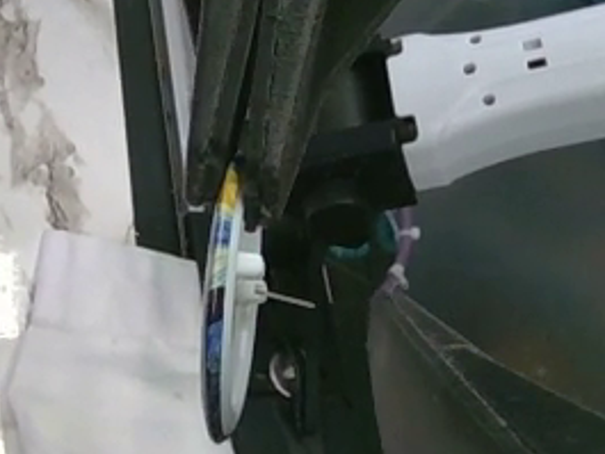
what is distance of the spot at (176, 423) to the camera
Reply in plain English. The spot at (176, 423) sits about 0.456 meters away.
please estimate depth for the spot at (603, 286)
Reply in plain English. 0.687 meters, roughly.
Could you check which is nearer to the camera, the spot at (188, 274) or the spot at (400, 315)? Reply in plain English. Should be the spot at (400, 315).
Estimate the camera's range to the spot at (366, 388). Reply in plain English. Depth: 0.532 meters.
What's the distance to the spot at (133, 5) from the camera position? Reply in plain English. Estimated at 0.577 meters.
The spot at (345, 327) to the spot at (400, 315), how far? Reply in plain English. My estimate is 0.414 meters.
Estimate the camera's range to the spot at (345, 327). Reply in plain English. Somewhere near 0.545 meters.
